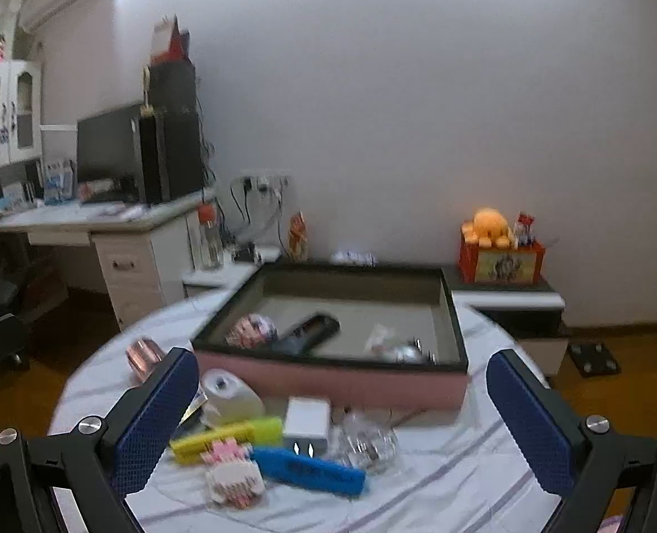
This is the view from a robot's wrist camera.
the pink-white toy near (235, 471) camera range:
220 mm
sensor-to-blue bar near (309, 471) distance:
234 mm
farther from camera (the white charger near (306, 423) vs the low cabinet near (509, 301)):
the low cabinet
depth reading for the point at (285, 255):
1516 mm
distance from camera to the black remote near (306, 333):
412 mm
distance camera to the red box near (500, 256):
1175 mm
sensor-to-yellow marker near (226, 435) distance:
259 mm
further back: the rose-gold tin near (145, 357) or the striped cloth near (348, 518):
the rose-gold tin
